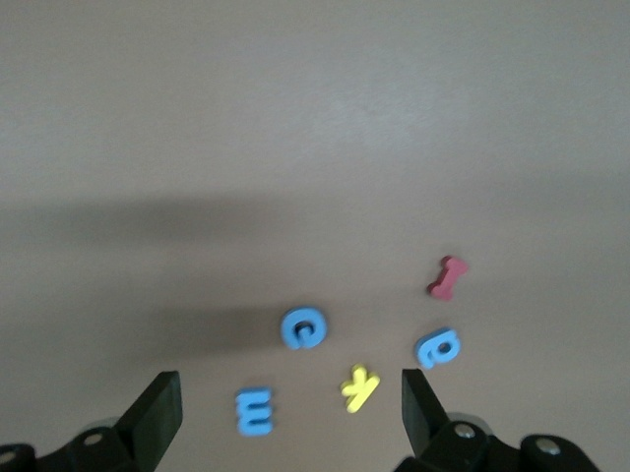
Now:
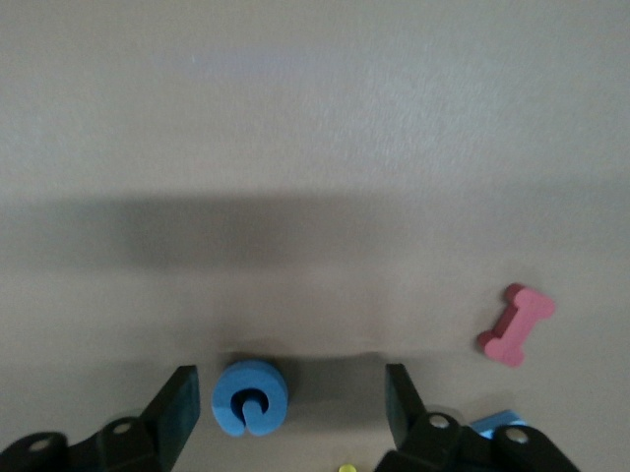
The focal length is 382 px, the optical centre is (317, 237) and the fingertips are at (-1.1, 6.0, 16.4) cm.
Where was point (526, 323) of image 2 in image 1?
[452, 276]
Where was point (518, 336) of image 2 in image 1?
[448, 284]
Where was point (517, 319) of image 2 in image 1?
[447, 274]
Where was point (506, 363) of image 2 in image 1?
[443, 299]
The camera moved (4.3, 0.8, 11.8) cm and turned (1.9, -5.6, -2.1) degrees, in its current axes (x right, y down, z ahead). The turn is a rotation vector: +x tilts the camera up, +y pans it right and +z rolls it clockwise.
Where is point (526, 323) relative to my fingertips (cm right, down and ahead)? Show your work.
Same point in image 1: (452, 276)
Lens distortion: small
Without the rotation = (452, 276) rotated by (-1.9, 5.6, 2.1) degrees = (494, 297)
Shift in x = 494 - 526 = -32 px
Pixels from centre = 494 - 317 = 177 px
Depth = (focal length * move right - pixels from centre * move ahead) / shift = (382 * 4.3 - 177 * 11.8) / (-32) = (1642.6 - 2088.6) / (-32) = -446 / (-32) = 13.9 cm
Right of the camera = (x - centre x) * depth / focal length = (526 - 317) * 13.9 / 382 = 7.6 cm
Down from the camera = (y - centre y) * depth / focal length = (323 - 237) * 13.9 / 382 = 3.1 cm
From the fingertips = (right, down, depth) - fingertips = (7.6, 3.1, 13.9) - (-1.1, 6.0, 16.4) = (8.7, -2.9, -2.5) cm
Would the fingertips close on that exact spot? no
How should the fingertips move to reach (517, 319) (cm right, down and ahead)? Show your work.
Same point in image 1: (447, 274)
Lens distortion: small
Without the rotation = (447, 274) rotated by (-1.9, 5.6, 2.1) degrees = (489, 294)
Shift in x = 489 - 517 = -28 px
Pixels from centre = 489 - 317 = 172 px
Depth = (focal length * move right - pixels from centre * move ahead) / shift = (382 * 4.3 - 172 * 11.8) / (-28) = (1642.6 - 2029.6) / (-28) = -387 / (-28) = 13.8 cm
Right of the camera = (x - centre x) * depth / focal length = (517 - 317) * 13.8 / 382 = 7.2 cm
Down from the camera = (y - centre y) * depth / focal length = (319 - 237) * 13.8 / 382 = 3.0 cm
From the fingertips = (right, down, depth) - fingertips = (7.2, 3.0, 13.8) - (-1.1, 6.0, 16.4) = (8.3, -3.0, -2.6) cm
Would the fingertips close on that exact spot? no
